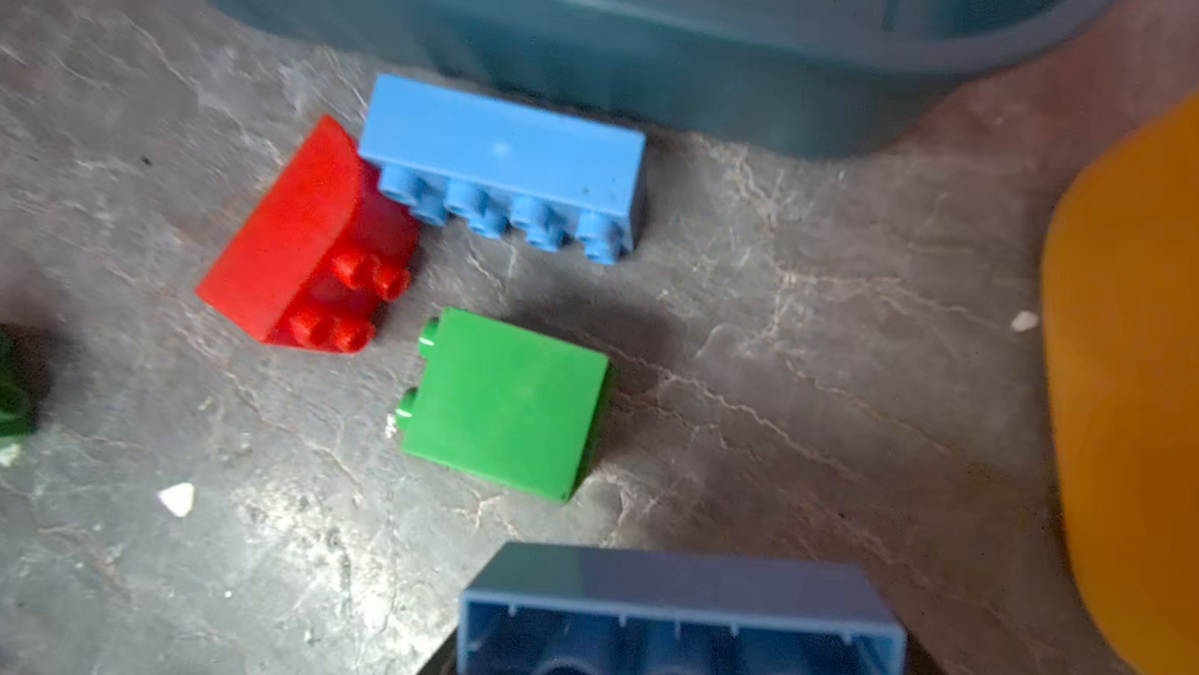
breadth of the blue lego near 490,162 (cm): 3.3
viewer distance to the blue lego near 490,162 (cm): 11.9
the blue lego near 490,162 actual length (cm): 6.5
